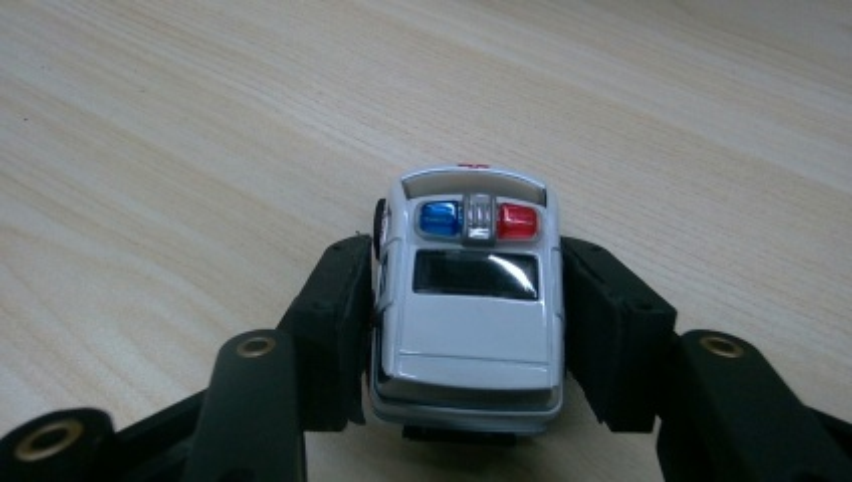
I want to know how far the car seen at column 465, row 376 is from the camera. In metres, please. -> 0.070 m or so.
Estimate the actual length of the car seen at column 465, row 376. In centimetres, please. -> Estimated 4.9 cm.
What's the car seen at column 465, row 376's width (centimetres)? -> Best guess: 3.3 cm.
